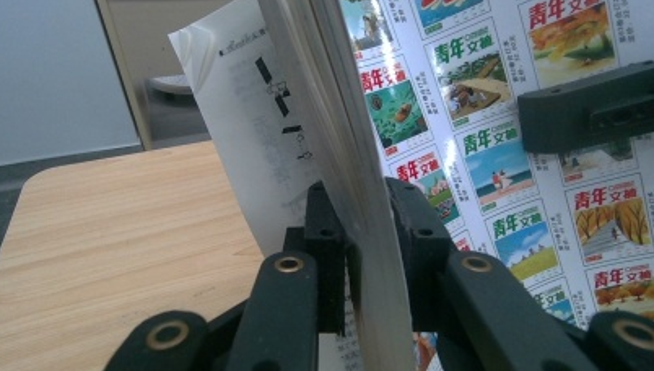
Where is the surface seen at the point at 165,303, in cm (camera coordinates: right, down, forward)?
(-10.8, 7.8, 23.2)

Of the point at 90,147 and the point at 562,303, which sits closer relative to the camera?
the point at 562,303

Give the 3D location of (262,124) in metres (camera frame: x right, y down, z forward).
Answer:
(-0.021, -0.020, 0.116)

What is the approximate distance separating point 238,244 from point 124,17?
1.187m

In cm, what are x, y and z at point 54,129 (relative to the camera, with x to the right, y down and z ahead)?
(-95.7, -19.7, 122.4)

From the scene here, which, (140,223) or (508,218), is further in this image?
(140,223)

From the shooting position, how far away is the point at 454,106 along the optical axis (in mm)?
136

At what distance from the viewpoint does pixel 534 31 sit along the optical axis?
124mm

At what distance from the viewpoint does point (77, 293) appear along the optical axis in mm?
235

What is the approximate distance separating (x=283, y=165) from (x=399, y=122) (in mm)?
48

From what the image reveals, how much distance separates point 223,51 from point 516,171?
0.117 meters

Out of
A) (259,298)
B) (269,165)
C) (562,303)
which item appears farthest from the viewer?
(562,303)

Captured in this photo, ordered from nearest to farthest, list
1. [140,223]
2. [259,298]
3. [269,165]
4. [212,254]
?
[259,298] → [269,165] → [212,254] → [140,223]

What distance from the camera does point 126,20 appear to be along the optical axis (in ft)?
3.718

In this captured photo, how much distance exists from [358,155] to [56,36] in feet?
4.517

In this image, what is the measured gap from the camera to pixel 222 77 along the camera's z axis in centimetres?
11.9

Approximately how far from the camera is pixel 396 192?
95 mm

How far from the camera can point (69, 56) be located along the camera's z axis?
1.111 metres

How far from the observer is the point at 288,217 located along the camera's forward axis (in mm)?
110

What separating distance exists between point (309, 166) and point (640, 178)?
0.130 meters

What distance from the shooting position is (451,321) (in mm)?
73

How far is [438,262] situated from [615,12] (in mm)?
125

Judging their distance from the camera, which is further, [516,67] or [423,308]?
[516,67]
